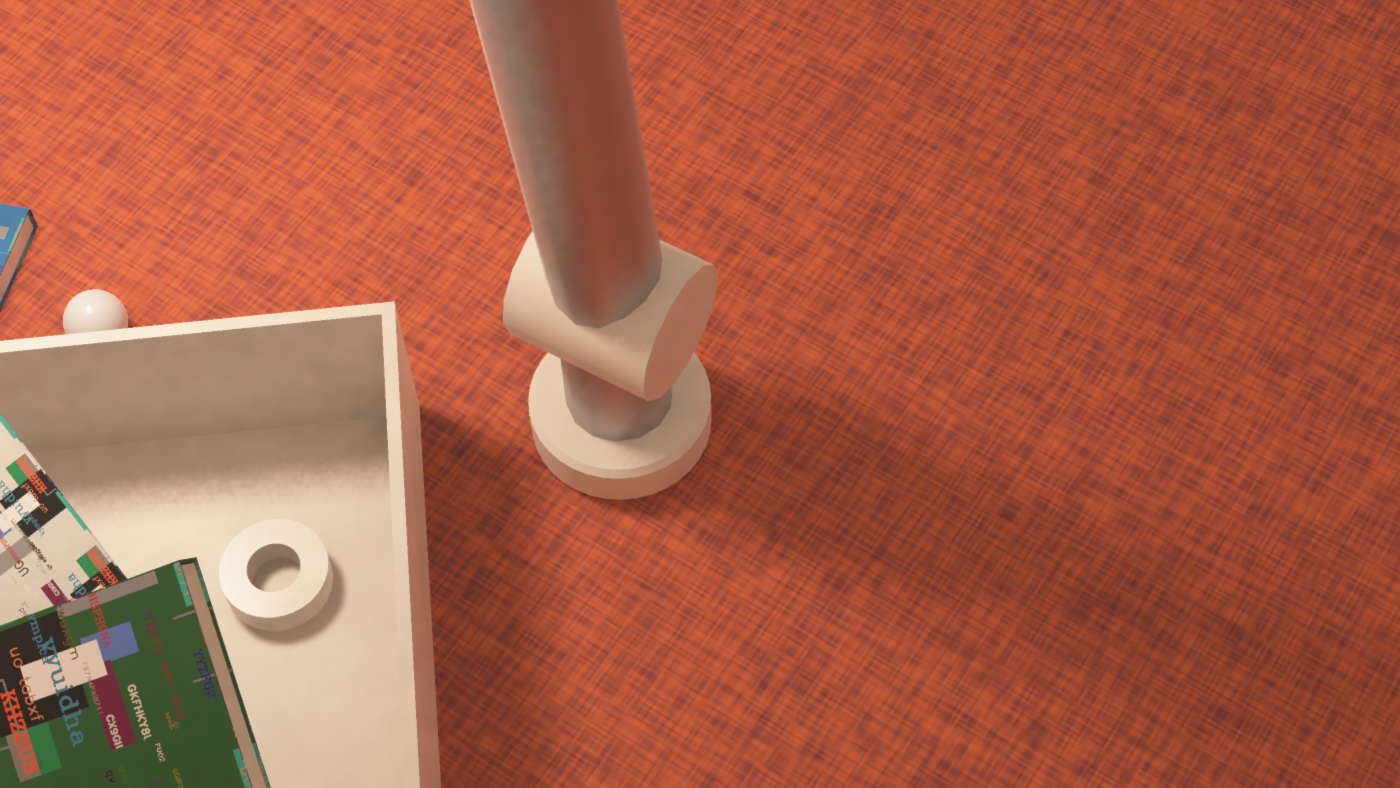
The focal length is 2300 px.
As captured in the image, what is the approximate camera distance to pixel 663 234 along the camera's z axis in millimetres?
1498

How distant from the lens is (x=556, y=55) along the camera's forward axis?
102.0 cm

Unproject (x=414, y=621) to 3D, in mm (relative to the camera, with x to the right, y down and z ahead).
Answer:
(-155, 124, 1249)

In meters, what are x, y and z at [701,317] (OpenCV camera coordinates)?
(0.001, -0.044, 1.315)

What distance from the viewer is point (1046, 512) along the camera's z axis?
1.392 metres

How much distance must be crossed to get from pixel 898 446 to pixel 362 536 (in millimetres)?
332

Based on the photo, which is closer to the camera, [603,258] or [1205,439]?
[603,258]

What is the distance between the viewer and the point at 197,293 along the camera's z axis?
1.480 m

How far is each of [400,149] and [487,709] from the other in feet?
1.340

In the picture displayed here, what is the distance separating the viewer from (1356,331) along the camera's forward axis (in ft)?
4.768

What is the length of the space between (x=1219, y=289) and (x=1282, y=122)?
0.472ft

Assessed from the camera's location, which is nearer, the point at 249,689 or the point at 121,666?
the point at 121,666

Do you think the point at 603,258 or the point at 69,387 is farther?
the point at 69,387

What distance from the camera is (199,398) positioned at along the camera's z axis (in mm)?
1386

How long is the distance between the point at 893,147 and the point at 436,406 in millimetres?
353

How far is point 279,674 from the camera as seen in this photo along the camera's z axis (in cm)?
134.2

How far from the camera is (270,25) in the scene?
1590 mm

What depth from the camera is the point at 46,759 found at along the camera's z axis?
1178mm

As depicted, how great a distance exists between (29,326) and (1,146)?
148mm

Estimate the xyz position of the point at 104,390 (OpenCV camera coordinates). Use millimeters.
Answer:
(-354, -2, 1366)

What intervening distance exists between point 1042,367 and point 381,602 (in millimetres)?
435
